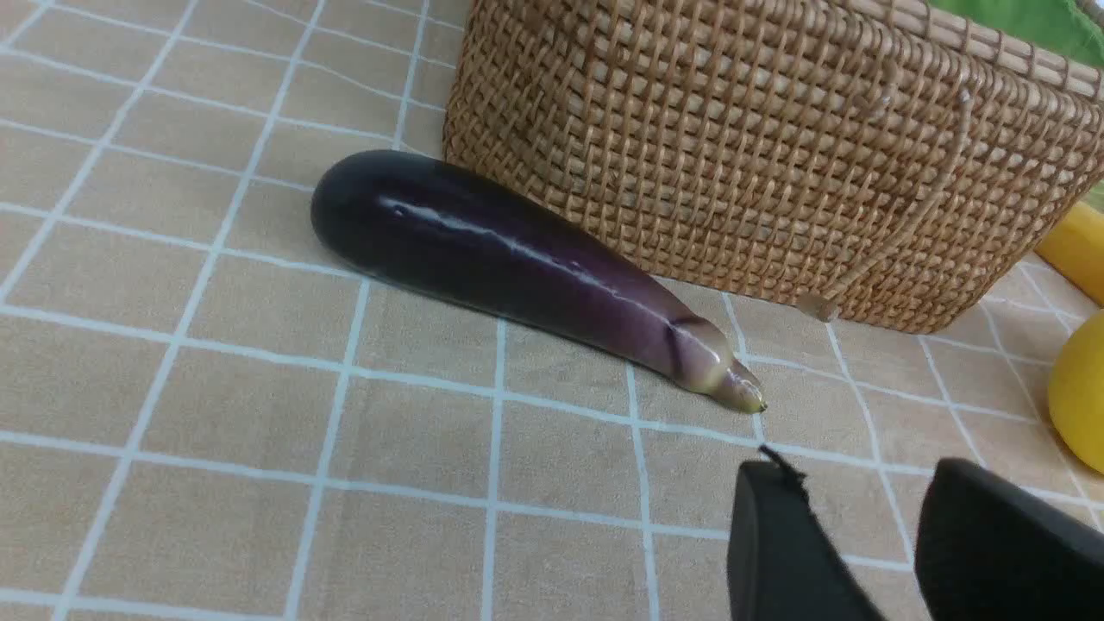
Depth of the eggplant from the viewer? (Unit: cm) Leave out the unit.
25.0
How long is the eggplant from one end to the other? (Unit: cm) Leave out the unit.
14.7
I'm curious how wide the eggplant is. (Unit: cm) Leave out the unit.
3.8
